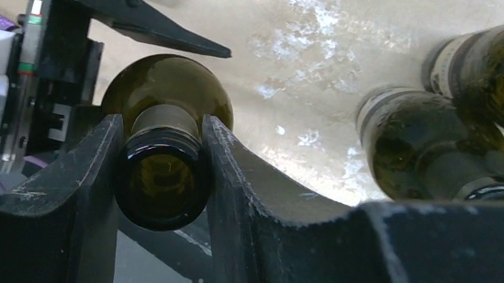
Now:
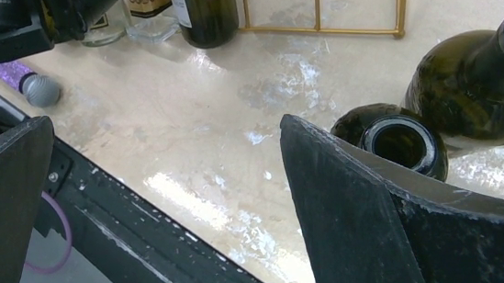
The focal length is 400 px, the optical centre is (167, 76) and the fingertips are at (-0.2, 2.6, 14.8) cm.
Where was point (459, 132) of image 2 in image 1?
out of view
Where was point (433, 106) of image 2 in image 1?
[495, 101]
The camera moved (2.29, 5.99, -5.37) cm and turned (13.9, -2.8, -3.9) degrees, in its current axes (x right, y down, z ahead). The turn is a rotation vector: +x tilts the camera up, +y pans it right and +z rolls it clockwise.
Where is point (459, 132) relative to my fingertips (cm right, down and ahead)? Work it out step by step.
Same point in image 1: out of view, so can't triangulate
Depth ~ 24.8 cm
Right of the camera ~ 18.4 cm
Down from the camera ~ 3.5 cm
From the fingertips = (right, down, depth) - fingertips = (18.4, 3.5, 24.8) - (-0.2, 2.6, 14.8) = (18.6, 0.9, 10.0) cm
Between the fingers? no
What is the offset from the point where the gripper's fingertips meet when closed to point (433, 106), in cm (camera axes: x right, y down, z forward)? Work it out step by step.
Same point in image 1: (495, 101)
Lens distortion: small
With the camera's turn undone = (495, 101) rotated by (-13.9, 2.8, 3.9) degrees = (543, 231)
Disparity in y = 231 - 106 = 125 px
Pixels from centre = 231 - 76 = 155 px
Depth = (focal length * move down - pixels from centre * move ahead) / disparity = (400 * 5.99 - 155 * (-5.37)) / 125 = (2396 - (-832.35)) / 125 = 3228.35 / 125 = 25.8 cm
Right of the camera ~ 17.4 cm
Down from the camera ~ 1.9 cm
From the fingertips = (right, down, depth) - fingertips = (17.4, 1.9, 25.8) - (-0.2, 2.6, 14.8) = (17.6, -0.7, 11.0) cm
Between the fingers? no
